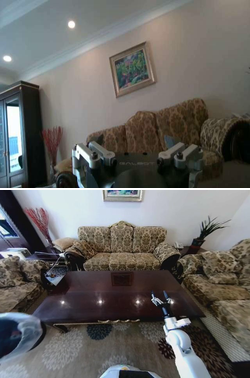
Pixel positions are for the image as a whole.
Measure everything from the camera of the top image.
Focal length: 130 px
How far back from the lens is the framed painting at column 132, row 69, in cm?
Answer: 249.8 centimetres.
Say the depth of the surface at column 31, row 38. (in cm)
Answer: 235.8 centimetres.
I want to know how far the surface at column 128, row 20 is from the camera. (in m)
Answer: 2.557 metres.
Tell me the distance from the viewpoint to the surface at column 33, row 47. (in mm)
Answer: 2541 millimetres.
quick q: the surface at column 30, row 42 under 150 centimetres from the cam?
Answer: No.
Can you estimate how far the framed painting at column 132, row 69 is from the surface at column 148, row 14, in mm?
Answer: 875 millimetres.
